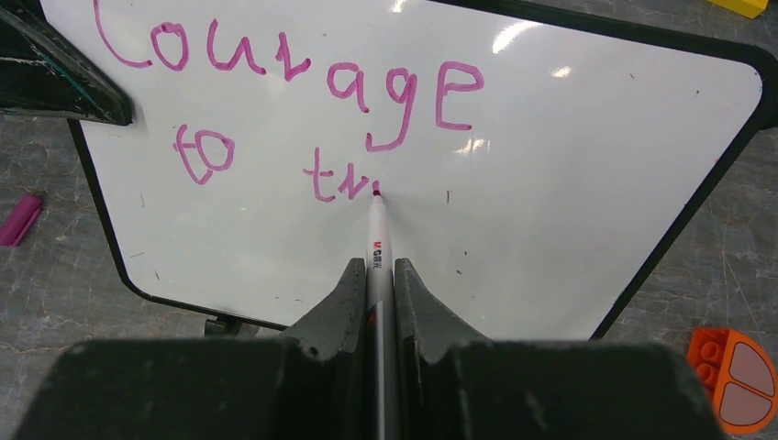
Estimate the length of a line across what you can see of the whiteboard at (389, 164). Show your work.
Physical size ~ 29.2 cm
Edges: (87, 145), (699, 184)
Size in pixels = sqrt((699 - 87)**2 + (184 - 145)**2) = 613 px
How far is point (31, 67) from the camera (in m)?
0.168
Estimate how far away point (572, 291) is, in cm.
21.2
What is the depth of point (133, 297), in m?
0.284
